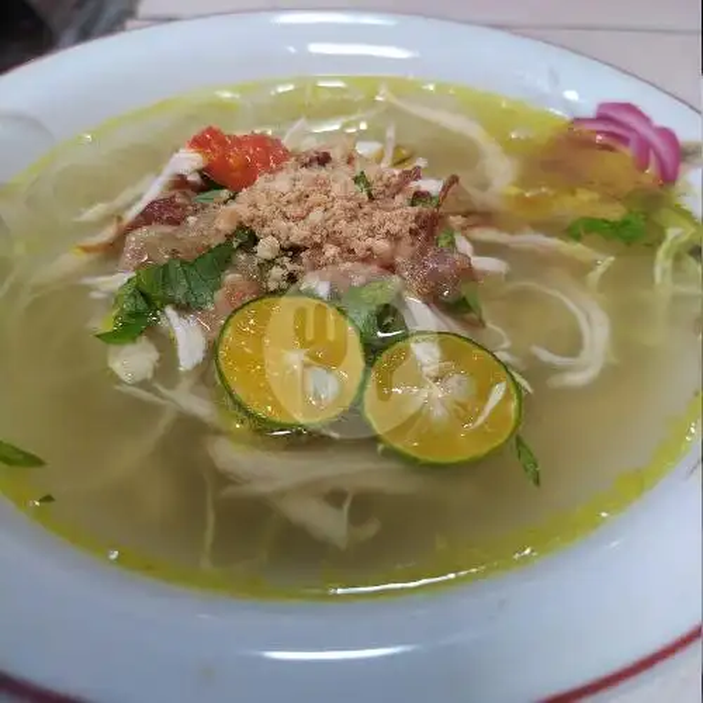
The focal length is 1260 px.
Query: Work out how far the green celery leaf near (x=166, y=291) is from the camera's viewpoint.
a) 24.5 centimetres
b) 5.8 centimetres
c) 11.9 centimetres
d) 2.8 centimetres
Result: a)
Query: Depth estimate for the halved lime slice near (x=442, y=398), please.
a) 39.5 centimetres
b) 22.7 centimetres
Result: b)
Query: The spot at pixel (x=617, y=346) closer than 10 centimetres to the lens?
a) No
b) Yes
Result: a)
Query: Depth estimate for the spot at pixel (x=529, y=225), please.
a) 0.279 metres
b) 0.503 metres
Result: a)
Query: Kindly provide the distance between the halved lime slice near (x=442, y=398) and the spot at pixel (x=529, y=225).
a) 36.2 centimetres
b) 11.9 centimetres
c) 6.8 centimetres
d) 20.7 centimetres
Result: c)
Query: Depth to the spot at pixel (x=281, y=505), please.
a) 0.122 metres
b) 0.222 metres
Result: b)
